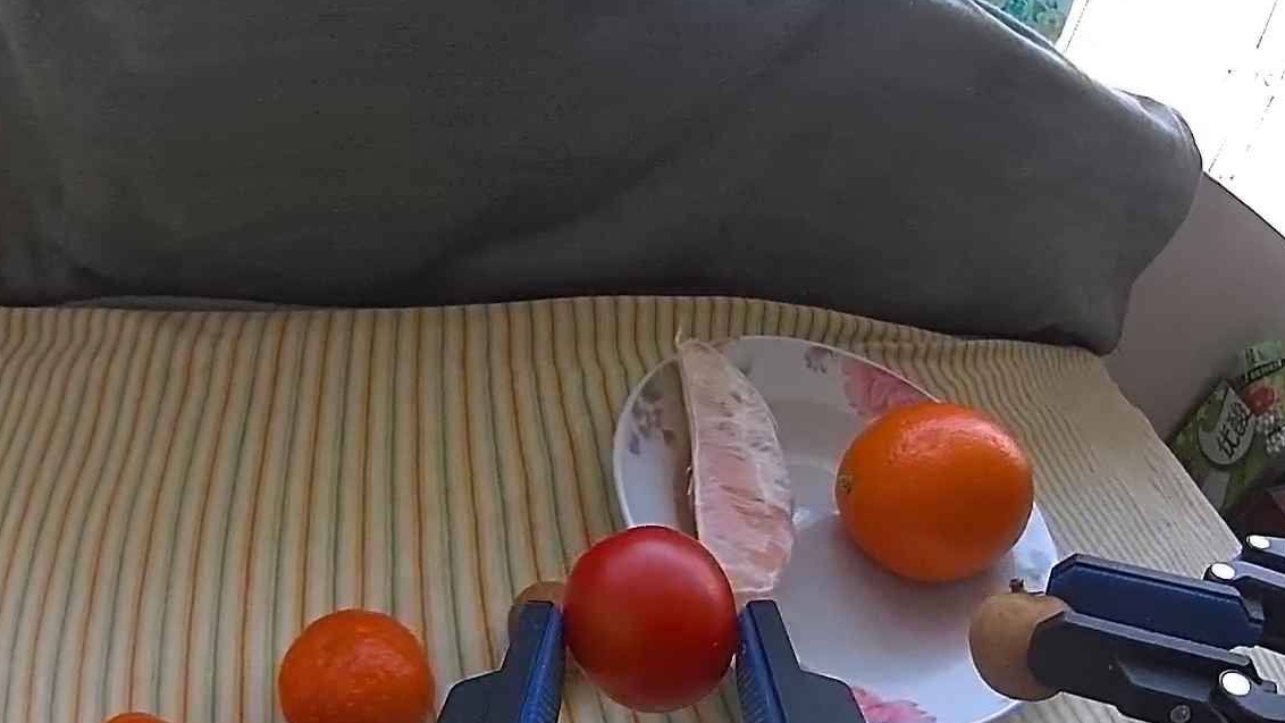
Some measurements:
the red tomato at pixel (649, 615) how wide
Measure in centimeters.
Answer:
Approximately 2.9cm
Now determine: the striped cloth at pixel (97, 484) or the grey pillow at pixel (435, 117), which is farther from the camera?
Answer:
The grey pillow
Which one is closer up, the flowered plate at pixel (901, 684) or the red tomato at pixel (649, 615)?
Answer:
The red tomato
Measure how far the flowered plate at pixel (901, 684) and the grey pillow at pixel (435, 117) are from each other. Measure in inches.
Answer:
Approximately 9.9in
